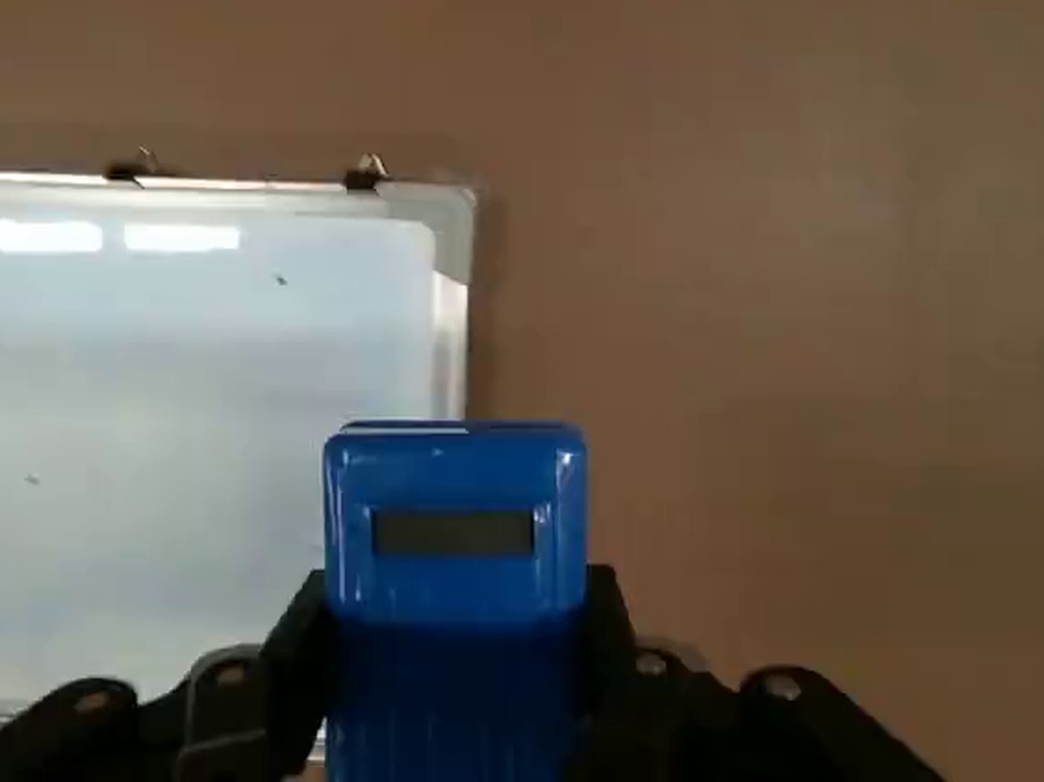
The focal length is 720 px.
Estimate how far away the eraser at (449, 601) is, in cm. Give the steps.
Actual size: about 4.7 cm
Edges: (329, 601), (583, 601)
Size in pixels = 583 - 329 = 254 px
Distance from the camera = focal length * actual size / size in pixels = 720 * 4.7 / 254 = 13.3 cm
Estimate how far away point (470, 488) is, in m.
0.13
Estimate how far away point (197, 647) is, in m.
0.37
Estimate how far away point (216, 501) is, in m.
0.36
